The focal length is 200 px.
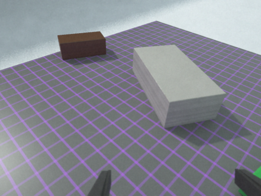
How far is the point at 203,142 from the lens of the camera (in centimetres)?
18.2

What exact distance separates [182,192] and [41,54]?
0.272 meters

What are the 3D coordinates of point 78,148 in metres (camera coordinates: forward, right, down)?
(0.170, -0.045, 0.044)

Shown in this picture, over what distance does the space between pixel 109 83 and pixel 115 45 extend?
0.370 ft

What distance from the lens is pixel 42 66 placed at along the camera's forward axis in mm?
275

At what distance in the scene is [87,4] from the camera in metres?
0.537

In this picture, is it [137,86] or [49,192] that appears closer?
[49,192]

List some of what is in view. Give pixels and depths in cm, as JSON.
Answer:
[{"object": "block", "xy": [176, 85], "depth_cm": 19.2}]

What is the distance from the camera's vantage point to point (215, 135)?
7.45 inches

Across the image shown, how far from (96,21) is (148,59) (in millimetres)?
258

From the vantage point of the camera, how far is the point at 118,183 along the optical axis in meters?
0.148

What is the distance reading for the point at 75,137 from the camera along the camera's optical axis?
180 millimetres

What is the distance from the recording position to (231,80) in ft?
0.875

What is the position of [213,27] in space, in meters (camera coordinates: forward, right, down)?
(0.440, 0.186, -0.158)

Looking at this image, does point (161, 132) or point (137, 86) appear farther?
point (137, 86)

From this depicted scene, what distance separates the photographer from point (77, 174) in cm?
15.2

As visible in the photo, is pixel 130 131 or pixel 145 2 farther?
pixel 145 2

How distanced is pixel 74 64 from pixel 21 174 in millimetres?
169
